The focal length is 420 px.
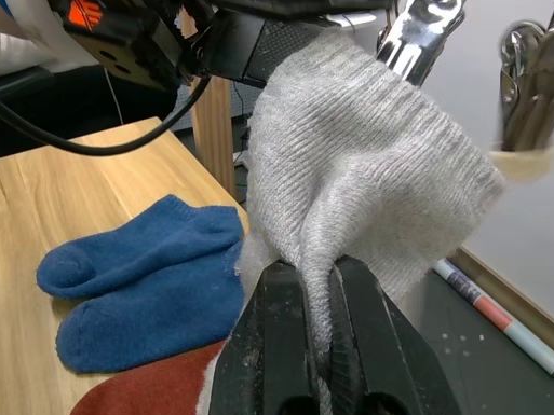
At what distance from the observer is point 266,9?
0.110 metres

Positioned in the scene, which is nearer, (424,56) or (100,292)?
(424,56)

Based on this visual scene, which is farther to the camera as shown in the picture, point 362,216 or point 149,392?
point 149,392

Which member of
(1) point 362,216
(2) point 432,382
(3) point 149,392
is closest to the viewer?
(2) point 432,382

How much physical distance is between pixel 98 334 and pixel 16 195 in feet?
0.762

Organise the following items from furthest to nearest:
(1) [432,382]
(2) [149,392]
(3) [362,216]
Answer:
1. (2) [149,392]
2. (3) [362,216]
3. (1) [432,382]

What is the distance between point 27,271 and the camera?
357 millimetres

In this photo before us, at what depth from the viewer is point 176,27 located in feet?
0.466

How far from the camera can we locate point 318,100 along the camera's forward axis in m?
0.098

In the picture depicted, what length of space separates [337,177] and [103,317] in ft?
0.871

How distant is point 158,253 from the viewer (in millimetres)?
357

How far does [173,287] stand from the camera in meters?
0.337

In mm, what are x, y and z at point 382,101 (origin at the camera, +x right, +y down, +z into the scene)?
(24, -24, 98)

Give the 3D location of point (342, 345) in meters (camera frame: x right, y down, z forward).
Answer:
(0.011, 0.023, 0.069)

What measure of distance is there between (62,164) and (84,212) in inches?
4.22

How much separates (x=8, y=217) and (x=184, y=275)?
0.678ft

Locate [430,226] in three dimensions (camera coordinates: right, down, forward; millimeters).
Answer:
(38, 5, 105)

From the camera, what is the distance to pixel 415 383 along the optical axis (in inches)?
2.36

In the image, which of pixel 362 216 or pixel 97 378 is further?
pixel 97 378

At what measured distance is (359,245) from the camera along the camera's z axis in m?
0.097

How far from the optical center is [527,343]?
1001mm

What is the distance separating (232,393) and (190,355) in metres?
0.251
